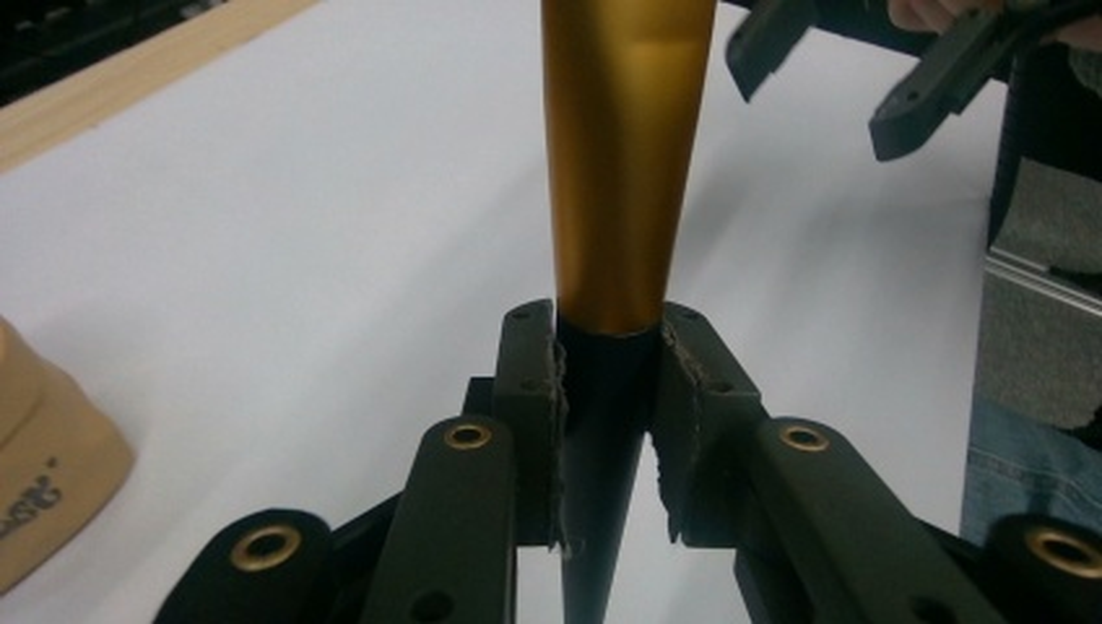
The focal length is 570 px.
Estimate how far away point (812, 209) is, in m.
0.34
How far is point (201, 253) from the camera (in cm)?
28.8
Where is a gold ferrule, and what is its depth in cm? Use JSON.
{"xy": [625, 45], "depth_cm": 6.5}
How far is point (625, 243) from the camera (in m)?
0.08
